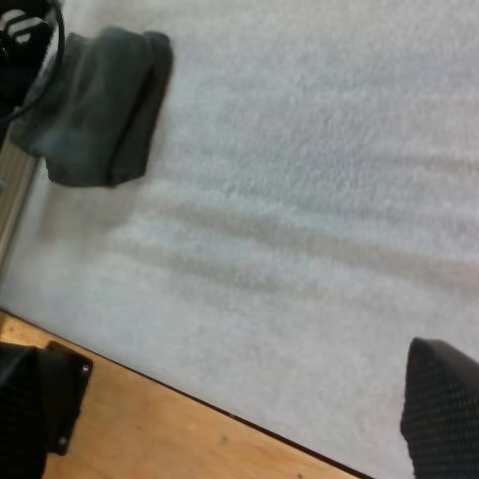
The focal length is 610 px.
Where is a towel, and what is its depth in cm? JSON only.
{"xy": [105, 105], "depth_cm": 65.4}
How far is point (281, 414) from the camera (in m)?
0.444
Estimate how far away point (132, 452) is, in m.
0.556
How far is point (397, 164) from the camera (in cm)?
42.7
